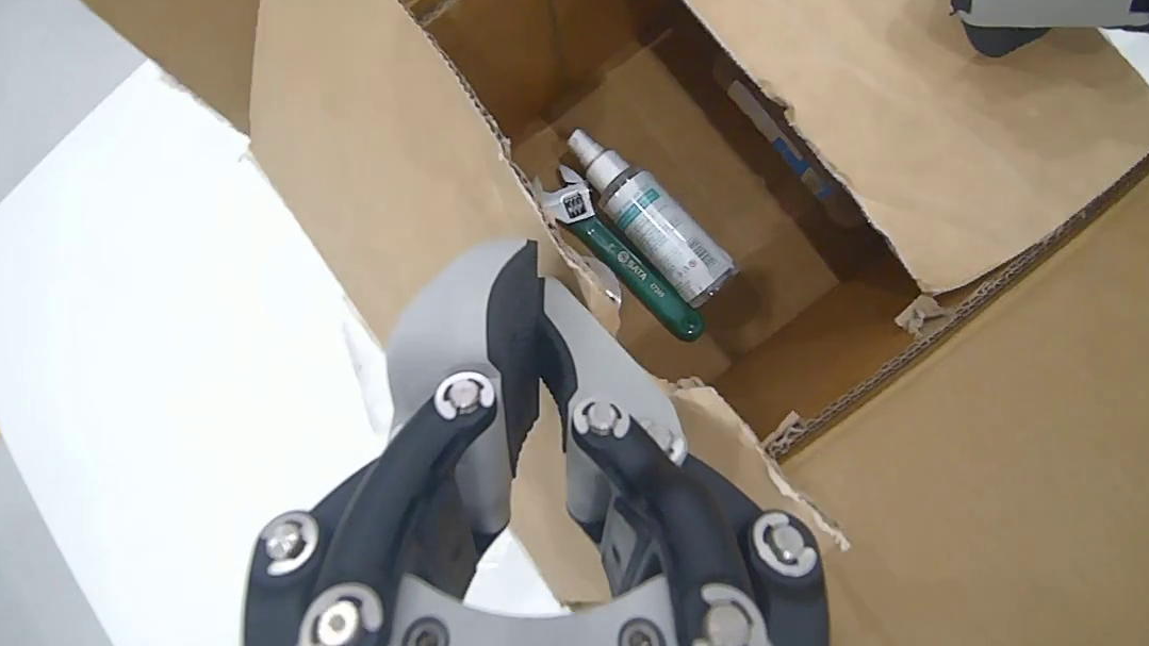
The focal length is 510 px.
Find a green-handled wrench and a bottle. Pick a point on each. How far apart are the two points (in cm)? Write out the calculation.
Green-handled wrench: at (570, 208), depth ≈ 34.9 cm
Bottle: at (645, 215), depth ≈ 31.9 cm
Difference across the image ≈ 4.6 cm
Depth difference = 34.9 − 31.9 = 3.0 cm
Distance = √(difference across the image² + depth difference²) = √(4.6² + 3.0²) = 5.5 cm
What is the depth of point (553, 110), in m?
0.363
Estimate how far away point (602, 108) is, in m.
0.361
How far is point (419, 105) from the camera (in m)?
0.146
